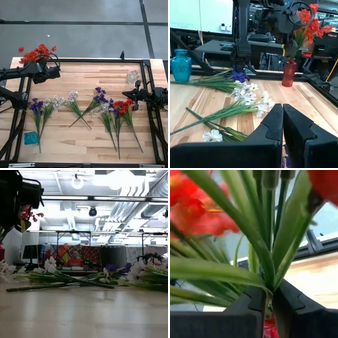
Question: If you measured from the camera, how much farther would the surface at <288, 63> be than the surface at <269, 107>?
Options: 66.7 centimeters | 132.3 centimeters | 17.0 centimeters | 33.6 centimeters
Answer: 17.0 centimeters

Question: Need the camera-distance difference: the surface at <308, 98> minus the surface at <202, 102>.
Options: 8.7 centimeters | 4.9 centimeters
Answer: 8.7 centimeters

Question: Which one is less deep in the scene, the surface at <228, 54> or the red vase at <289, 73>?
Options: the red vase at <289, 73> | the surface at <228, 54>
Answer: the red vase at <289, 73>

